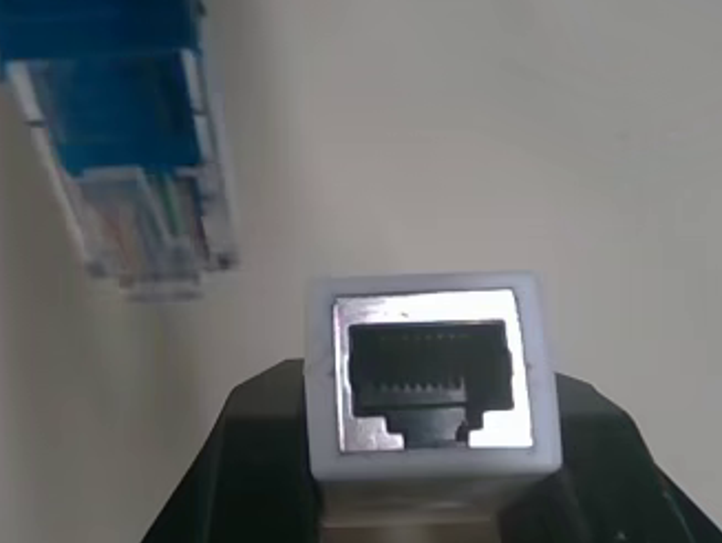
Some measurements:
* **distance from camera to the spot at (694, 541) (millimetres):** 67
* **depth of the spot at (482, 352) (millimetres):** 75
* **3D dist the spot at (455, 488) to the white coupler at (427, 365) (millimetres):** 12
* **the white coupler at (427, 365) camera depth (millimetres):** 75
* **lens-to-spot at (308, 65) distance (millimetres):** 131
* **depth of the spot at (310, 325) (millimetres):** 77
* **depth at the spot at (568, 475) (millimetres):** 73
